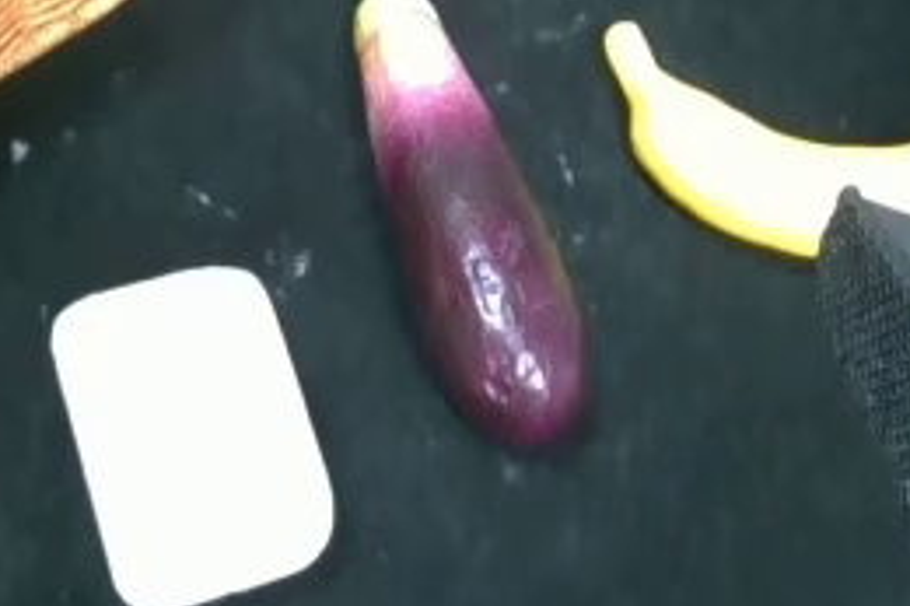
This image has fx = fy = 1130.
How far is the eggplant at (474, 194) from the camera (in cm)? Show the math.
Real span ≈ 4.1 cm
Opposite edges: (389, 223), (522, 179)
Span in the image = √((522 − 389)² + (223 − 179)²) = 140 px
Distance from the camera = focal length × real span ÷ span in the image = 1130 × 4.1 ÷ 140 = 33.1 cm
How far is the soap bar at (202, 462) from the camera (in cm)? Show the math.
Real span ≈ 8.7 cm
Opposite edges: (151, 278), (239, 595)
Span in the image = √((239 − 151)² + (595 − 278)²) = 329 px
Distance from the camera = focal length × real span ÷ span in the image = 1130 × 8.7 ÷ 329 = 29.9 cm
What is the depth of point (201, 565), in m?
0.282
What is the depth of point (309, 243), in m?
0.347
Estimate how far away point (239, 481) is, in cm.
29.2
